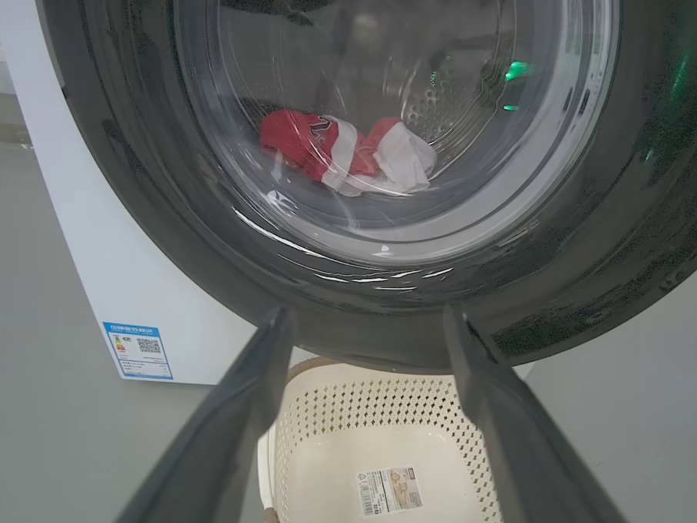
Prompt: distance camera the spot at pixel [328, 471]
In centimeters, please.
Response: About 47.2 centimeters

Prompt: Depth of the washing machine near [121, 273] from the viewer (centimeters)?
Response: About 40.9 centimeters

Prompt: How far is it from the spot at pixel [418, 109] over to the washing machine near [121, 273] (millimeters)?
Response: About 354 millimeters

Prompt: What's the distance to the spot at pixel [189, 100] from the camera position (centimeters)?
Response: About 30.5 centimeters

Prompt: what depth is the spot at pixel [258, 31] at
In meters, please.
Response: About 0.319 meters

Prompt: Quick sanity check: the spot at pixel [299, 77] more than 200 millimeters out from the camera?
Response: Yes

